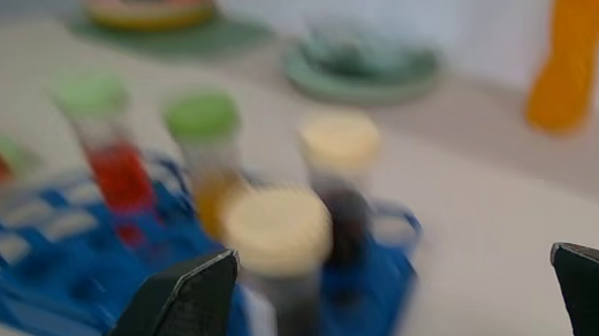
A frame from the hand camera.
Prompt: Would you mind estimating how wide the cream cap at (279, 228) is?
Response: 3.5 centimeters.

